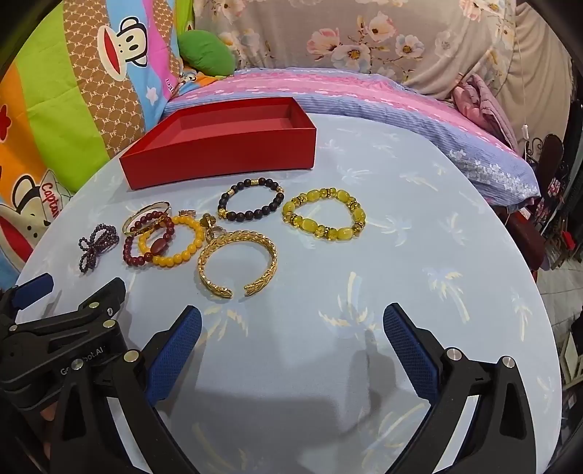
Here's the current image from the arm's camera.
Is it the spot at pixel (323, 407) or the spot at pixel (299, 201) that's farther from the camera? the spot at pixel (299, 201)
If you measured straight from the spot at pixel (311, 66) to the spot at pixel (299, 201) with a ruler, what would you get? 48.3 inches
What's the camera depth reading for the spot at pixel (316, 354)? 4.7 inches
